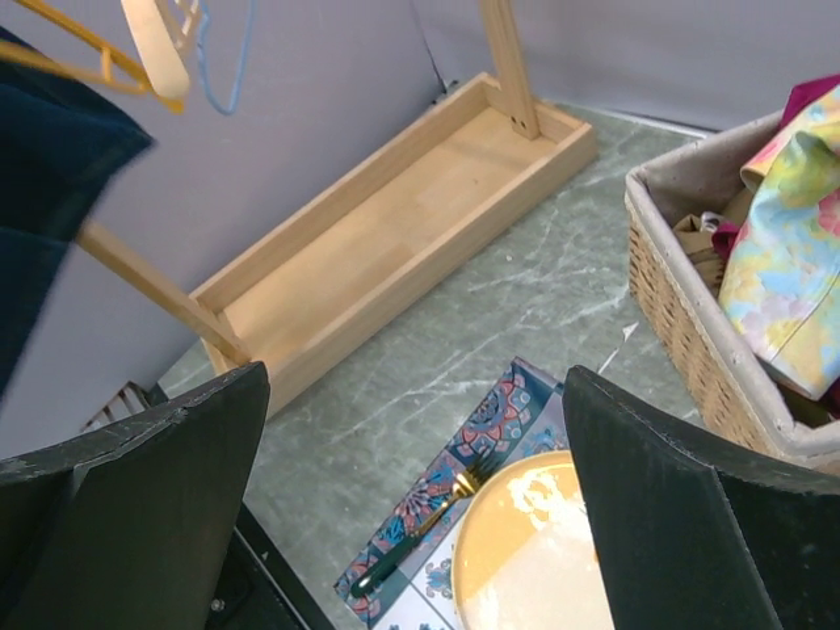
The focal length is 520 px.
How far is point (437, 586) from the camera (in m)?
0.475
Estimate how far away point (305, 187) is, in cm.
83.1
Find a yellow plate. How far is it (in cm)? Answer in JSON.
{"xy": [526, 571], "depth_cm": 45.3}
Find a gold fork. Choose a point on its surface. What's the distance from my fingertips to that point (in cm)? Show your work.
Where the fingertips would meet: at (411, 376), depth ≈ 14.9 cm
Gold fork: at (479, 471), depth ≈ 51.7 cm
Forward = object depth - fingertip depth = 51.7 - 14.9 = 36.8 cm
Right of the fingertips ≈ 5.5 cm
Down from the fingertips ≈ 14.2 cm
Straight-line distance = √(forward² + right² + down²) = √(36.8² + 5.5² + 14.2²) = 39.8 cm
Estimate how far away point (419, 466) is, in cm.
54.8
